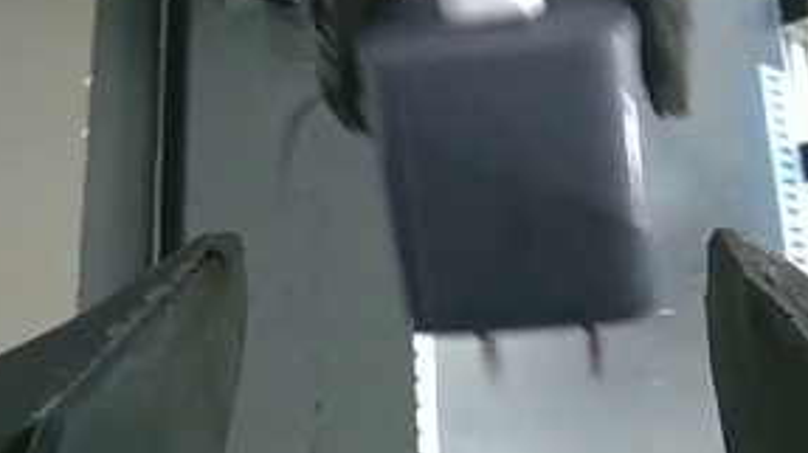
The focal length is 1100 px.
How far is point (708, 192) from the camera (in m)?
0.699
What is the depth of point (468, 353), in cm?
50.7
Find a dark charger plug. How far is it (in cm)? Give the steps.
Pixel: (502, 122)
Endpoints: (494, 23), (536, 327)
Apparent span = √((536 − 494)² + (327 − 23)²) = 307 px
True span ≈ 3.2 cm
Depth = focal length × true span / apparent span = 1100 × 3.2 / 307 = 11.5 cm
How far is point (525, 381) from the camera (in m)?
0.531
